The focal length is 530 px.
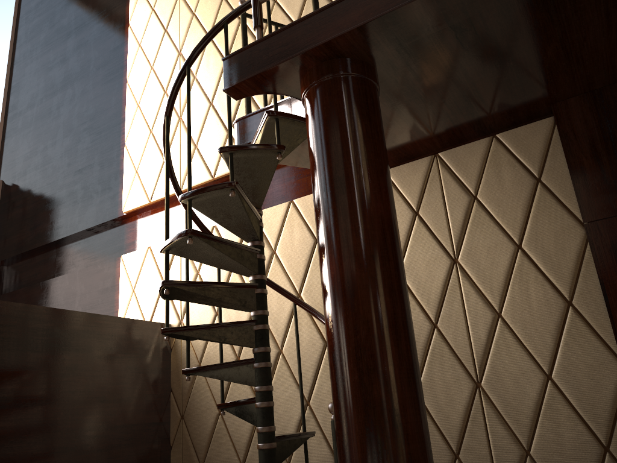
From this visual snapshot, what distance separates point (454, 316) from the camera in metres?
2.55

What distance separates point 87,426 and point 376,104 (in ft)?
7.23

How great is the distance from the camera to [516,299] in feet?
7.93

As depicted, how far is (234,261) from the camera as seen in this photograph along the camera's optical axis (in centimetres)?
241

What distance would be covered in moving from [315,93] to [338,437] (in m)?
1.27

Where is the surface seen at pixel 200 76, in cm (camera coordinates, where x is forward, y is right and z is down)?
(396, -80, -115)

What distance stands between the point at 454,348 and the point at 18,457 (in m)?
2.09

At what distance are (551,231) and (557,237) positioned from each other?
4 centimetres

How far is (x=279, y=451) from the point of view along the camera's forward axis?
2.31m

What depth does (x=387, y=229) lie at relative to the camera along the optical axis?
6.22ft

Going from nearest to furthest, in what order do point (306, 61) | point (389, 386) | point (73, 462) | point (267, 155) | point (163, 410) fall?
1. point (389, 386)
2. point (306, 61)
3. point (267, 155)
4. point (73, 462)
5. point (163, 410)

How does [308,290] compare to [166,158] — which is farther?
[308,290]

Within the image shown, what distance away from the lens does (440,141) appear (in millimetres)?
2813

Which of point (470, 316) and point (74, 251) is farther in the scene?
point (74, 251)

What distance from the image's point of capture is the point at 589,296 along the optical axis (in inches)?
89.5

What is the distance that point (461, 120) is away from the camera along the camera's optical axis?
8.61ft

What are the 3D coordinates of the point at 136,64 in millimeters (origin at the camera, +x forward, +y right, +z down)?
(4426, -1425, -1385)

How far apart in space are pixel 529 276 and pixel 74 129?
399cm

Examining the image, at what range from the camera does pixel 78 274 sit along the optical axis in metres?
4.18

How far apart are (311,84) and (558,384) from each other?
1.61 meters

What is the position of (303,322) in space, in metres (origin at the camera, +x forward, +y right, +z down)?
(2.97, -0.03, 0.51)

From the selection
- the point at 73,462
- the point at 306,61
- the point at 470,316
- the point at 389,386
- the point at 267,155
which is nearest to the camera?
the point at 389,386

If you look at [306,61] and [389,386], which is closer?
[389,386]
